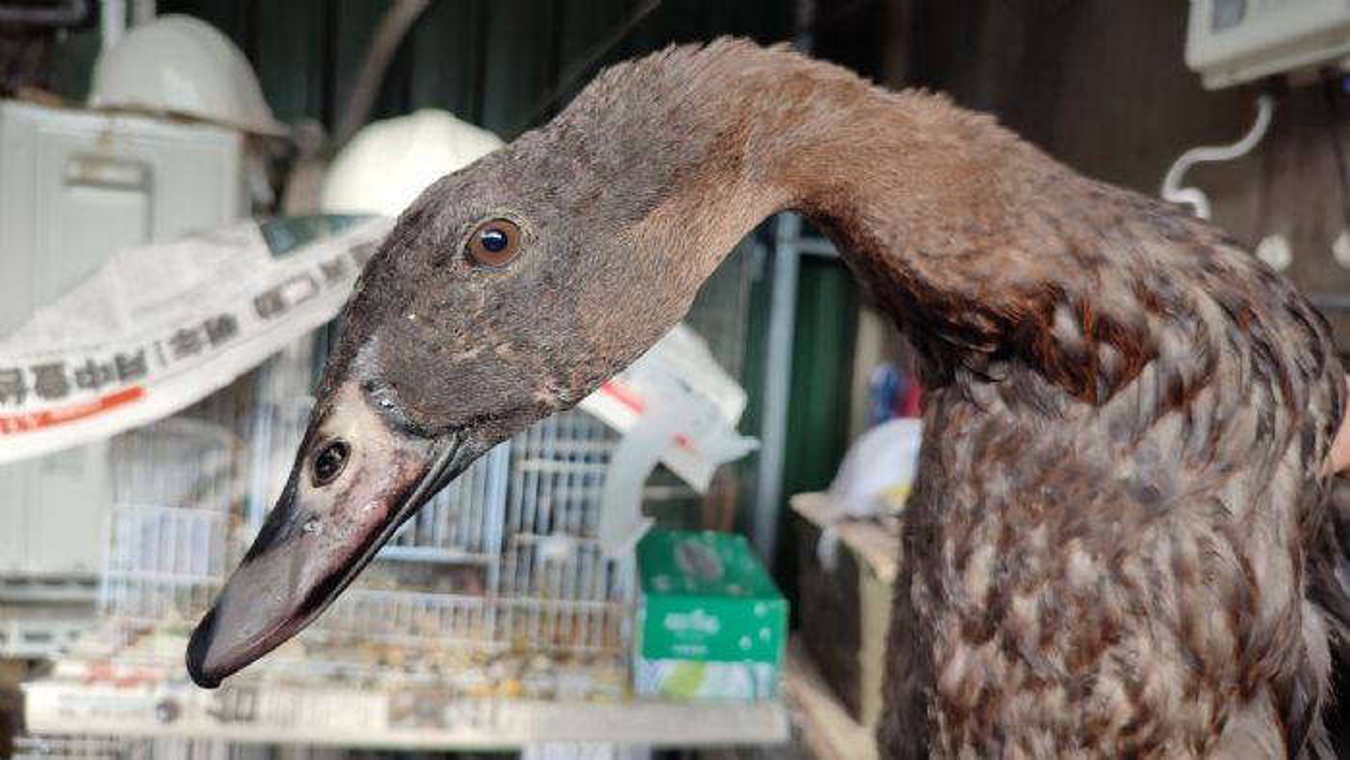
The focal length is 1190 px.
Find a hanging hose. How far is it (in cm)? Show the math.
Pixel: (1214, 157)
Edge pixels: (1171, 201), (1273, 105)
Size in pixels = sqrt((1273 - 1171)^2 + (201 - 105)^2) = 140 px
True size ≈ 12.3 cm
Depth = focal length * true size / size in pixels = 1190 * 12.3 / 140 = 104.5 cm
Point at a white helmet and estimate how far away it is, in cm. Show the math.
Pixel: (182, 76)
Edge pixels: (99, 56), (284, 126)
Size in pixels = sqrt((284 - 99)^2 + (126 - 56)^2) = 198 px
True size ≈ 23.2 cm
Depth = focal length * true size / size in pixels = 1190 * 23.2 / 198 = 139.4 cm
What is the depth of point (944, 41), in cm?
173.1
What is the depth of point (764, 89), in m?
0.633
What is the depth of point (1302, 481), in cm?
65.1
